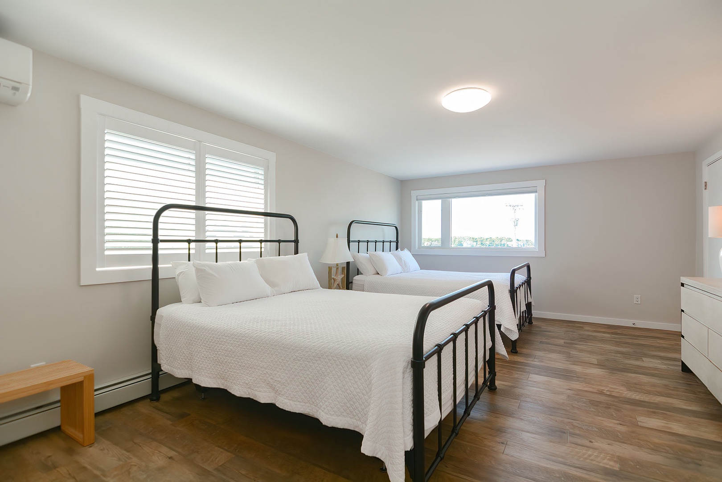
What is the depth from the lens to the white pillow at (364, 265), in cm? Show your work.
Edge pixels: (351, 252), (378, 274)
Physical size across the line of sight ≈ 43.9 cm
Apparent size = √((378 - 351)² + (274 - 252)²) = 35 px
Focal length ≈ 360 px
Depth = focal length × physical size / apparent size = 360 × 43.9 / 35 = 451.5 cm
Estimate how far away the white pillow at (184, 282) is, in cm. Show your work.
Edge pixels: (181, 261), (192, 303)
Physical size across the line of sight ≈ 32.4 cm
Apparent size = √((192 - 181)² + (303 - 261)²) = 43 px
Depth = focal length × physical size / apparent size = 360 × 32.4 / 43 = 271.3 cm
